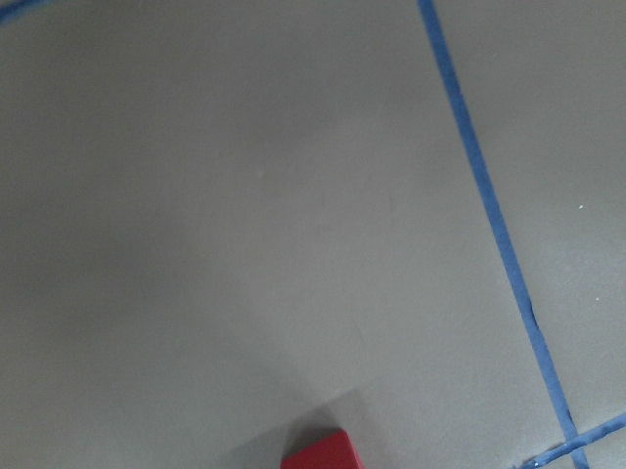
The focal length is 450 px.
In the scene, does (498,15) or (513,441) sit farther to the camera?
(513,441)

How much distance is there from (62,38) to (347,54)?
0.17 m

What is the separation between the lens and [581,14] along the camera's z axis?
0.29m

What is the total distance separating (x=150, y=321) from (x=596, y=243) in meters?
0.30

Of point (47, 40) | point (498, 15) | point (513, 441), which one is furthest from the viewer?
point (513, 441)

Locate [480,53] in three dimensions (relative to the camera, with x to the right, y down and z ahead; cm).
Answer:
(10.6, -11.7, 28.9)

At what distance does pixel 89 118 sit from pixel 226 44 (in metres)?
0.09

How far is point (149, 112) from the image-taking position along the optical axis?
0.28 metres

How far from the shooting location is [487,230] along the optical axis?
30.1 cm

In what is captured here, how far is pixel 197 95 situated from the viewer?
10.93 inches

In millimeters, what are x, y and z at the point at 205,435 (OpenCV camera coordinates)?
(-71, 130, 299)

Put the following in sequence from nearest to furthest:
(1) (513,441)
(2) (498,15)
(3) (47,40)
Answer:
1. (3) (47,40)
2. (2) (498,15)
3. (1) (513,441)

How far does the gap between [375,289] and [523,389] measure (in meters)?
0.13

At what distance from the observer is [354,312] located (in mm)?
299

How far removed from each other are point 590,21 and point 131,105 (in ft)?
0.97

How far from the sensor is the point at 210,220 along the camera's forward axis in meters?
0.29

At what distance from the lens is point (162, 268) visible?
0.938 ft

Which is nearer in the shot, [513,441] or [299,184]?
[299,184]

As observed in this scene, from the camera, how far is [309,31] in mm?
280

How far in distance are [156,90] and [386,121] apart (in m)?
0.14

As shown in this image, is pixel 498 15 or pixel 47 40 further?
pixel 498 15

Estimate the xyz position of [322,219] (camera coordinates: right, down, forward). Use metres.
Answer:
(0.006, -0.011, 0.291)

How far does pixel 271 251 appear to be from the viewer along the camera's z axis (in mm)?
291
